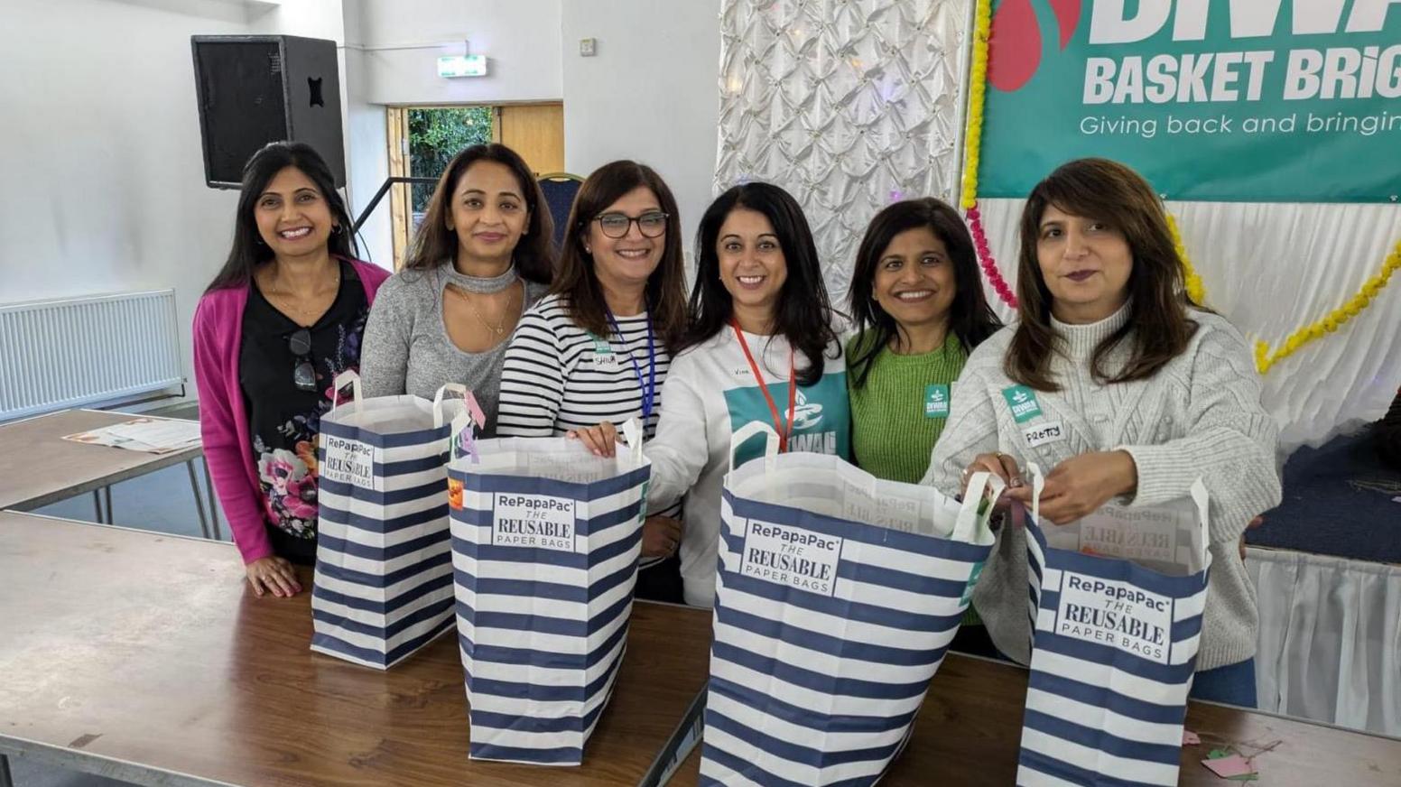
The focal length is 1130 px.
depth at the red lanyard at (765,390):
6.1 ft
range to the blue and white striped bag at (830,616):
4.1 ft
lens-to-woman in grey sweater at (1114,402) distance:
5.2 ft
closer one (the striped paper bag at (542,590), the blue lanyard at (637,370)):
The striped paper bag
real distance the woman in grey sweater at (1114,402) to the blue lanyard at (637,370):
2.5 ft
